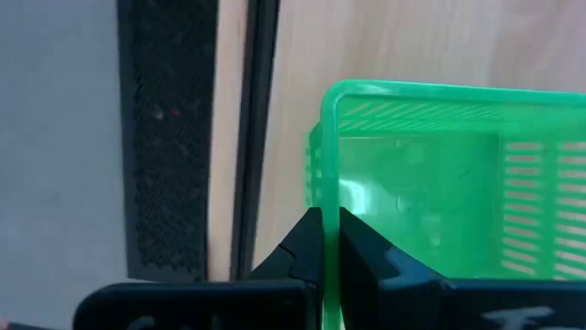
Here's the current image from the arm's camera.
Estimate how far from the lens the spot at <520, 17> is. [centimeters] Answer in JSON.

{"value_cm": 16.9}

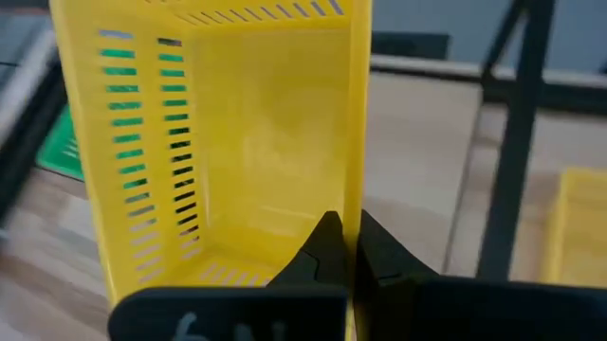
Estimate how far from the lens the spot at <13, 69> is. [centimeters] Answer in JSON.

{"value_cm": 57.4}

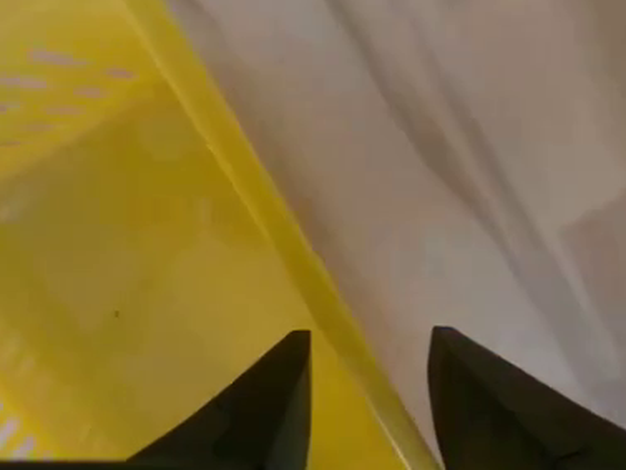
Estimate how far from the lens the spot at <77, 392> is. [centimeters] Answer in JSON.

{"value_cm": 14.6}

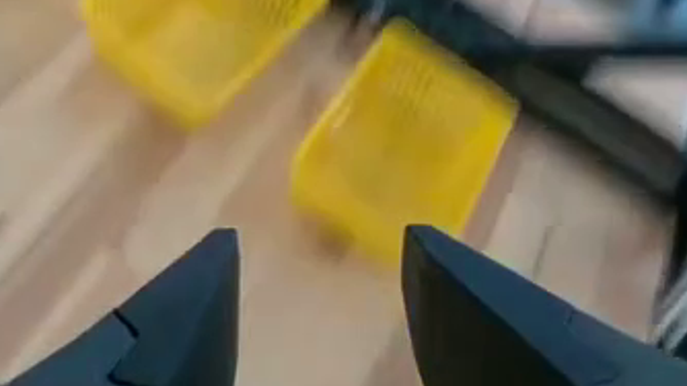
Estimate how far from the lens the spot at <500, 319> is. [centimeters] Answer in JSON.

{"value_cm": 7.6}

